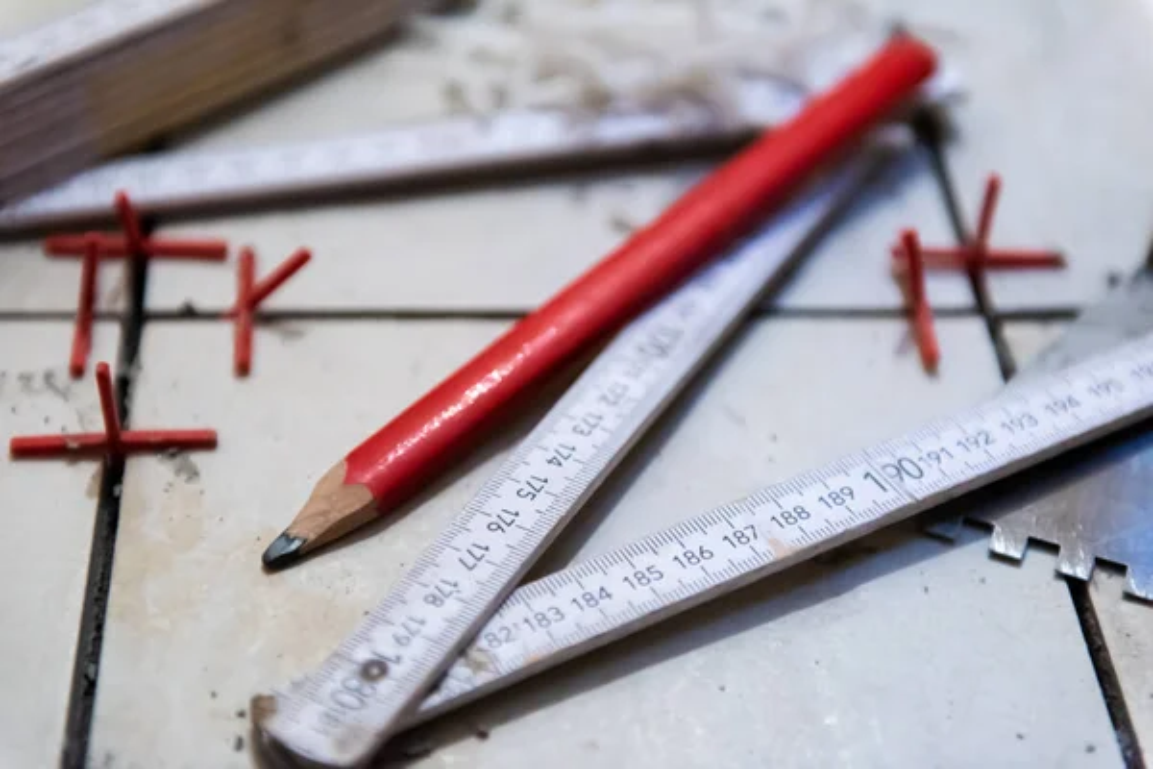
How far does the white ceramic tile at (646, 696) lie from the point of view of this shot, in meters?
About 0.315 m.
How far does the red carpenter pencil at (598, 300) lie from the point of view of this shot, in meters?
About 0.352 m.
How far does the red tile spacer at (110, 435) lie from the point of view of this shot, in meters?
About 0.334 m.
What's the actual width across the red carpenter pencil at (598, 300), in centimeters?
Approximately 1.2 cm.
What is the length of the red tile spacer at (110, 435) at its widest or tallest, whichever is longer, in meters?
0.037 m, roughly.
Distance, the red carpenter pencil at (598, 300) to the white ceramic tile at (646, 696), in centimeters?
Approximately 7.8 cm.
